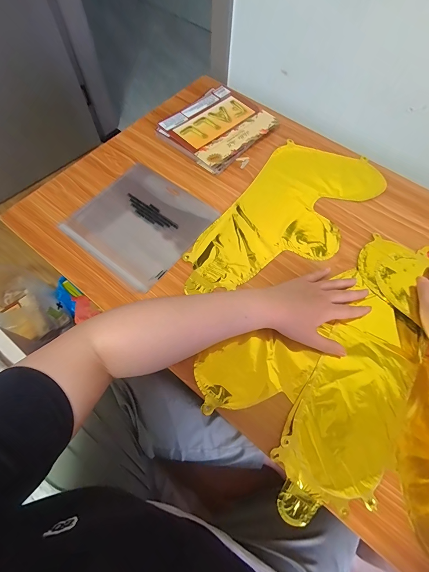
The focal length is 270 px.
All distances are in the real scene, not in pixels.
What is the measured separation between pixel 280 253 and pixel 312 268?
5.7 cm

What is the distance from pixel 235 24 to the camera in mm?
689

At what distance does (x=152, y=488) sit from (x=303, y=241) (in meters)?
0.506

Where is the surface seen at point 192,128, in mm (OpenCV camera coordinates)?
(-43, -314, 546)

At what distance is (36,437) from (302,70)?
1.128 metres

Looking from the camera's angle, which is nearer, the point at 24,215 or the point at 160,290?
the point at 160,290

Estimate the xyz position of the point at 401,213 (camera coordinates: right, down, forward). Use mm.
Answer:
(343, -133, 504)

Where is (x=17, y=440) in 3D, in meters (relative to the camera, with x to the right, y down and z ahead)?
(-0.167, 0.131, 0.233)

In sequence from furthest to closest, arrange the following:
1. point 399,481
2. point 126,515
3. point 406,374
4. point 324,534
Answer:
point 324,534 → point 406,374 → point 399,481 → point 126,515

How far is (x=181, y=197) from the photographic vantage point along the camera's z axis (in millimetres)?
494

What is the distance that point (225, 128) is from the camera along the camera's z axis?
54.8cm

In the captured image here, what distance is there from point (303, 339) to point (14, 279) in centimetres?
126.1

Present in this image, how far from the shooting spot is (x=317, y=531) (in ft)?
1.552

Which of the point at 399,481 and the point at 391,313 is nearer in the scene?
the point at 399,481

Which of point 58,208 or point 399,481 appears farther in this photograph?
point 58,208

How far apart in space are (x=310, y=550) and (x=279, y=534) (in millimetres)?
53

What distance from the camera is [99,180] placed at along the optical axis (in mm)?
535

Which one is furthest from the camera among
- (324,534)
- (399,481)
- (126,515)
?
(324,534)

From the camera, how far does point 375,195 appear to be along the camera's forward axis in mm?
515

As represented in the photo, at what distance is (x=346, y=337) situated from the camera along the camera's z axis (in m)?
0.402

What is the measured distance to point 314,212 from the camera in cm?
49.1

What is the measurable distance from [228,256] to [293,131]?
1.139 ft

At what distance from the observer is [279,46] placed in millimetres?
805
